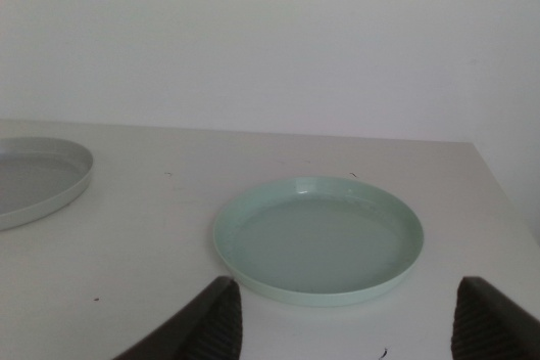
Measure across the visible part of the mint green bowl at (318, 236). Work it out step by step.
Real span ≈ 17.9 cm
Edges: (214, 241), (422, 241)
Span in the image = 422 - 214 = 208 px
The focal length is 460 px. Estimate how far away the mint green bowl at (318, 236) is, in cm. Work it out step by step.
Depth = focal length * real span / span in the image = 460 * 17.9 / 208 = 39.6 cm
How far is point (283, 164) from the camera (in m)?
0.569
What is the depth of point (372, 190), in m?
0.479
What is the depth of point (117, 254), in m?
0.396
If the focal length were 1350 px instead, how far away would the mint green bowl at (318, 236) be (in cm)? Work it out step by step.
Depth = focal length * real span / span in the image = 1350 * 17.9 / 208 = 116.2 cm
